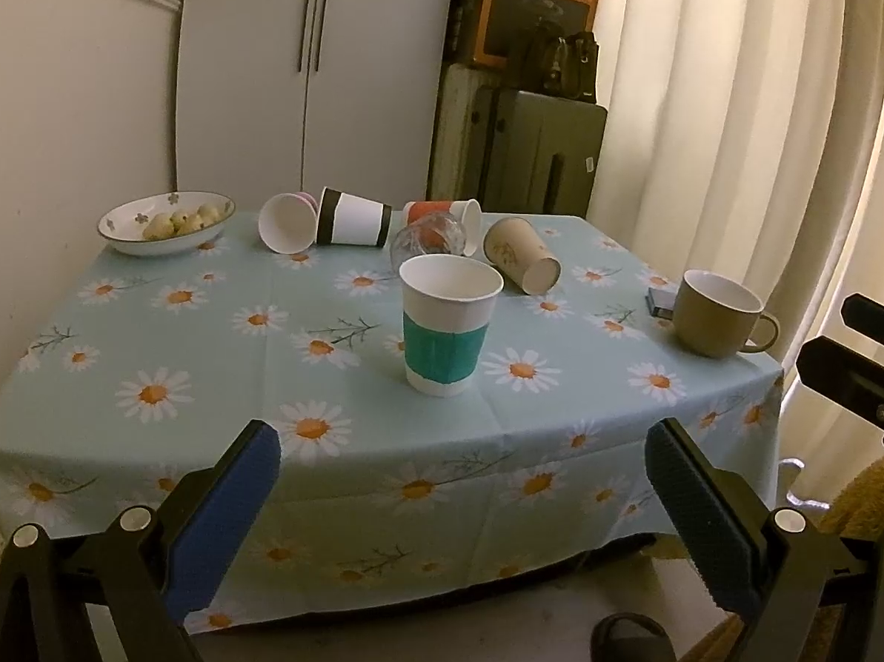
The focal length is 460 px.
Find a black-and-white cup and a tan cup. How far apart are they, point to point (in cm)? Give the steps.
Black-and-white cup: at (353, 227), depth ≈ 54.9 cm
Tan cup: at (524, 253), depth ≈ 50.9 cm
Gap across the image ≈ 20.7 cm
Depth gap = 54.9 - 50.9 = 4.0 cm
Straight-line distance = sqrt(gap across the image^2 + depth gap^2) = sqrt(20.7^2 + 4.0^2) = 21.1 cm
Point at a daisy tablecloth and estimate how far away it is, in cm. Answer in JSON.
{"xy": [225, 349], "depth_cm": 35.2}
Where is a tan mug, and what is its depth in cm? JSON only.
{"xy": [716, 314], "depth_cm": 41.2}
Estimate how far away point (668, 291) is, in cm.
55.6
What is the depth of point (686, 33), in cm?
100.4
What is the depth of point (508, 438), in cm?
31.8
